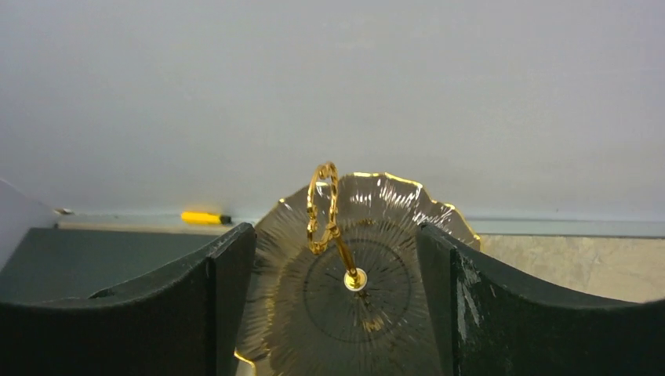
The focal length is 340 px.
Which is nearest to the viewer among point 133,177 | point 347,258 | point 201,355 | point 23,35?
point 201,355

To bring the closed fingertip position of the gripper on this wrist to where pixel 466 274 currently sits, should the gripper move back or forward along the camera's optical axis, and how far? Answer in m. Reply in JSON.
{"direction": "back", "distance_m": 0.058}

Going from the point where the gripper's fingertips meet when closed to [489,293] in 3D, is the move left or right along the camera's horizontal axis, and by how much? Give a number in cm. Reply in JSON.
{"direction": "right", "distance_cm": 3.6}

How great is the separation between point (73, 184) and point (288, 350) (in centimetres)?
57.6

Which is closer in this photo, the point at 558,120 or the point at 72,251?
the point at 558,120

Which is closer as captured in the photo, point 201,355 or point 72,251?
point 201,355

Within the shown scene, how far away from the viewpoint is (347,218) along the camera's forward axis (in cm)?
25.9

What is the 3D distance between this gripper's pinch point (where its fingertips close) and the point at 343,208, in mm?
110

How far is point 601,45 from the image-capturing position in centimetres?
28.0

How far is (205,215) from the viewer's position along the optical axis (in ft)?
1.939

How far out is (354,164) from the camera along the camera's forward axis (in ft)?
1.479

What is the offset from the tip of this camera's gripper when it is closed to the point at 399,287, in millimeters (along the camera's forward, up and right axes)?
(79, -47, 42)

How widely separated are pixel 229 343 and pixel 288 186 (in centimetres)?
40.1

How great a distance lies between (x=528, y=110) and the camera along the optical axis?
1.130 ft

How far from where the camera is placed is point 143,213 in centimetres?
63.1

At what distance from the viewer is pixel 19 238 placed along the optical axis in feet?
2.035

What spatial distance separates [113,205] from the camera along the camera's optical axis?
62.8 cm

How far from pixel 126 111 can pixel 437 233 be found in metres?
0.429

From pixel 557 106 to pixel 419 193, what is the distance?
0.662 feet

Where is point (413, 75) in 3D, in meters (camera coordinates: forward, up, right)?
(0.326, 0.114, 0.072)

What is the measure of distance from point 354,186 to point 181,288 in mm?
189

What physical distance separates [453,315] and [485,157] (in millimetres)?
348

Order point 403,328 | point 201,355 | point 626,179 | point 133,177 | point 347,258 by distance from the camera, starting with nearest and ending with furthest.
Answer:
point 201,355 < point 403,328 < point 347,258 < point 626,179 < point 133,177

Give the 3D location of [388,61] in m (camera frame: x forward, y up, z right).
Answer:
(0.317, 0.124, 0.046)

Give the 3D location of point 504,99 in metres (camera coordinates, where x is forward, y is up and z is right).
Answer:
(0.337, 0.094, 0.165)

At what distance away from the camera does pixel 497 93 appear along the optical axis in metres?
0.332

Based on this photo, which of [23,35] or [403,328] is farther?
[23,35]
